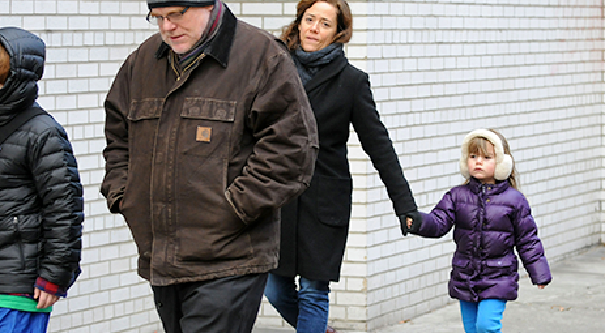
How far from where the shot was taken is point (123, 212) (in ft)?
27.9

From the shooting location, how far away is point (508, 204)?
36.4 feet

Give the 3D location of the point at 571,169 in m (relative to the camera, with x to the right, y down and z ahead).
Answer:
(2.37, 0.02, 20.95)

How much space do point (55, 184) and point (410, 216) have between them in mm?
2385

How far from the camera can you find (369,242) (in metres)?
14.7

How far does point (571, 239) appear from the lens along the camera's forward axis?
21023 millimetres

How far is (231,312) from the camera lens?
8165 millimetres

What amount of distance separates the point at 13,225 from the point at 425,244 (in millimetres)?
7295

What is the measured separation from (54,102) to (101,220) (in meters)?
0.94

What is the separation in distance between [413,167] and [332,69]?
4.81m

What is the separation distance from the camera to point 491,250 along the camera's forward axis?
1106 centimetres

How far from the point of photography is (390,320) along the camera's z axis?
1530 cm

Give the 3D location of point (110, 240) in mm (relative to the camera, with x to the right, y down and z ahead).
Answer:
(-1104, 428, 13689)

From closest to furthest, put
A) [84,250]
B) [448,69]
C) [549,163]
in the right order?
[84,250]
[448,69]
[549,163]

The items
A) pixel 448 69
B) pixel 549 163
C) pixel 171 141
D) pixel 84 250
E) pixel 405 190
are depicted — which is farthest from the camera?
pixel 549 163

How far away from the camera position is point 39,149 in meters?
9.17

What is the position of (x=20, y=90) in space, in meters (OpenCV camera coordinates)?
(-1.09, -0.29, 9.22)

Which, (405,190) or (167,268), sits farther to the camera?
(405,190)

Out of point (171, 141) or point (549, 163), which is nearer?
point (171, 141)

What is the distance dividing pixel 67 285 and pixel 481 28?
873 cm

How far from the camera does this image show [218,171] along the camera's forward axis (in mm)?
8089

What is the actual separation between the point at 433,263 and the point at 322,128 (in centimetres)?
544
